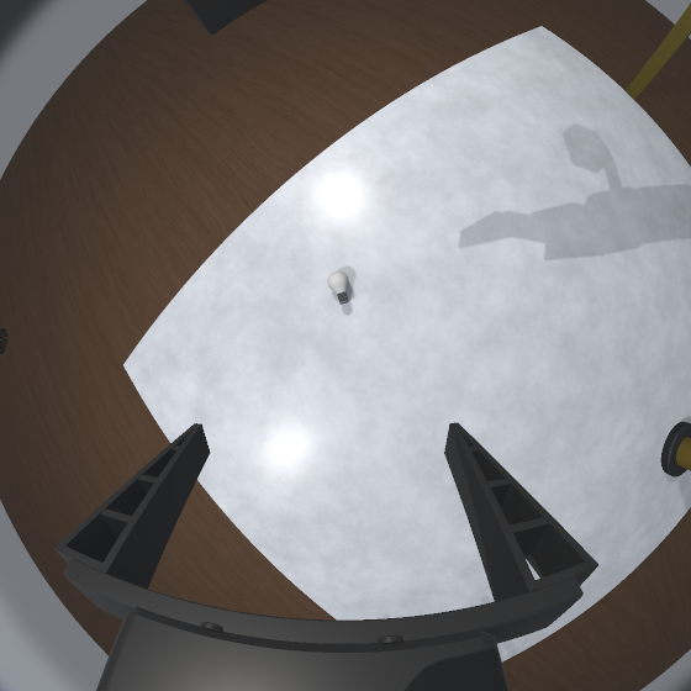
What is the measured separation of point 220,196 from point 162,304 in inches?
20.91

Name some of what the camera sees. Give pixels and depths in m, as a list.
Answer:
- bulb (339, 285): 0.358 m

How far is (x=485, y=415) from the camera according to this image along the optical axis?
35.1 cm

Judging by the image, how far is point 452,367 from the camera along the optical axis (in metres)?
0.358

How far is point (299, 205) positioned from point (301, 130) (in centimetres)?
104.0

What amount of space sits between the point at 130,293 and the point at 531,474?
1631 millimetres

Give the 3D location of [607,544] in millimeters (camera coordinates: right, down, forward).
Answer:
(422, 321, 310)

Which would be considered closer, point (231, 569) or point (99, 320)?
point (231, 569)

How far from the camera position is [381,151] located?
370 millimetres

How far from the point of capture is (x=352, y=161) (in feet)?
1.238

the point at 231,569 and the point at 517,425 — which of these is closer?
the point at 517,425

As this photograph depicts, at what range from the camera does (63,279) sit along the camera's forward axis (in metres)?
1.381

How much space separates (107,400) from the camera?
4.249ft

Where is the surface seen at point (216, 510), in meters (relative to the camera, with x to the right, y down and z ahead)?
(-0.570, 0.728, 1.186)

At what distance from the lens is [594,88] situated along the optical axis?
0.996 ft

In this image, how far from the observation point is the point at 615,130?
0.303 m

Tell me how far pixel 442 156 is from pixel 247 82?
1.509 meters
